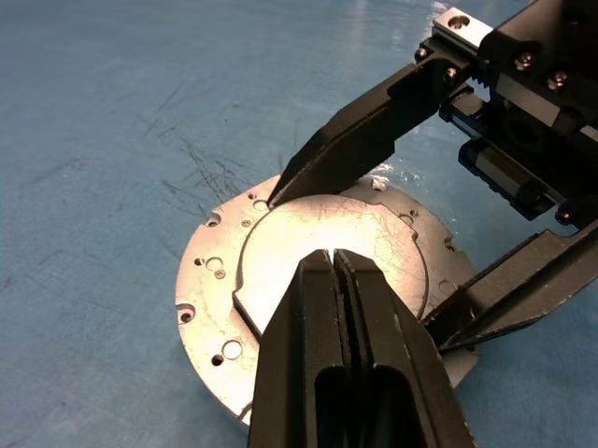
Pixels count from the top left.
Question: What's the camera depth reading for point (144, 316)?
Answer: approximately 14.1cm

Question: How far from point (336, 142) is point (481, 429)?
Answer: approximately 10.5cm

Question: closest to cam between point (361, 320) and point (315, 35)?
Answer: point (361, 320)

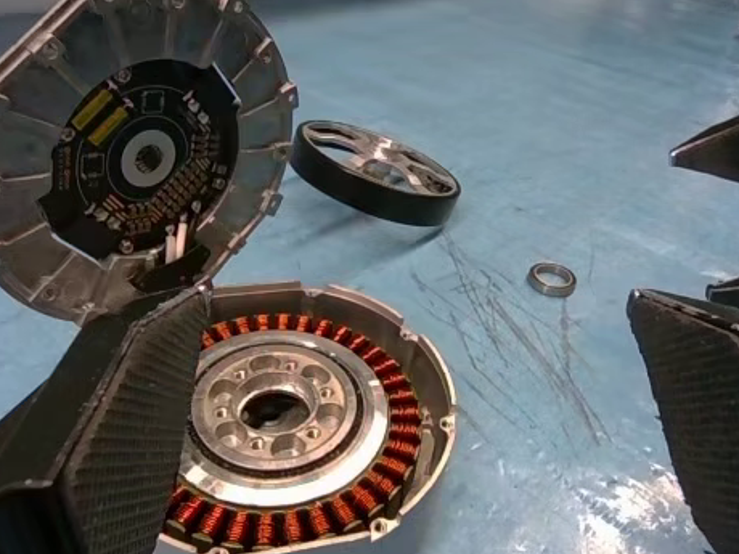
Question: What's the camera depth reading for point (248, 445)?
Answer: approximately 15.5cm

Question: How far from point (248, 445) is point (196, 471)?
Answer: approximately 1.3cm

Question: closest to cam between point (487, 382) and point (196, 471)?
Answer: point (196, 471)

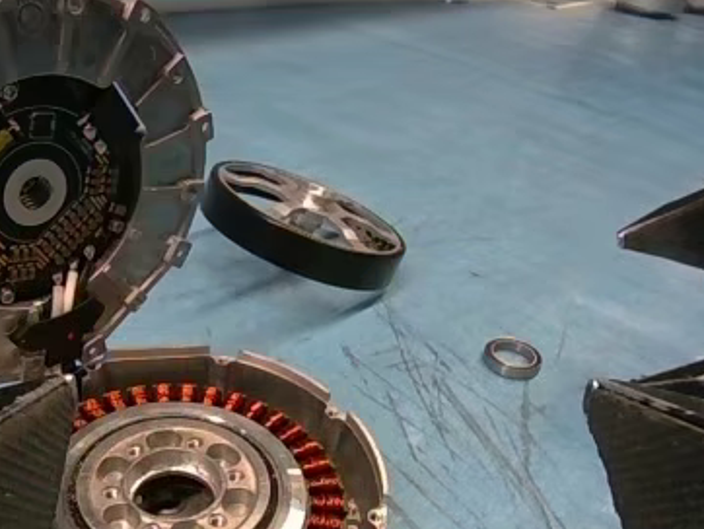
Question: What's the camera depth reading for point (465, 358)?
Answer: approximately 28.3cm

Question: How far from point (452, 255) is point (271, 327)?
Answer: approximately 11.1cm

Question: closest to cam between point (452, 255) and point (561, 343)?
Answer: point (561, 343)

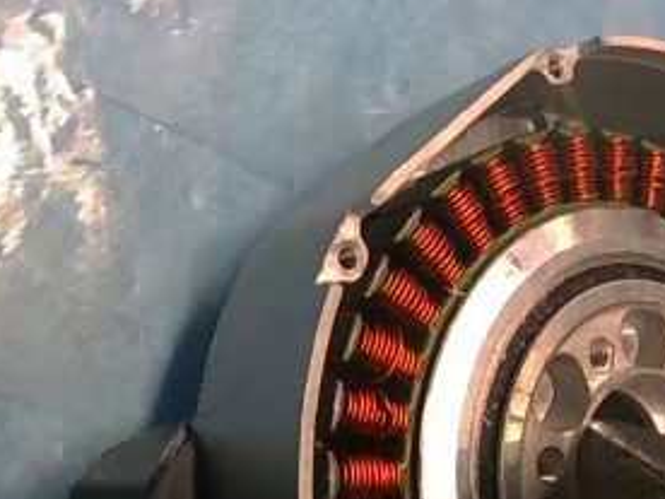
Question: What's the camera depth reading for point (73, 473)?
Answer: approximately 10.2cm

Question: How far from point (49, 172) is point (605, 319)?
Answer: approximately 6.5cm

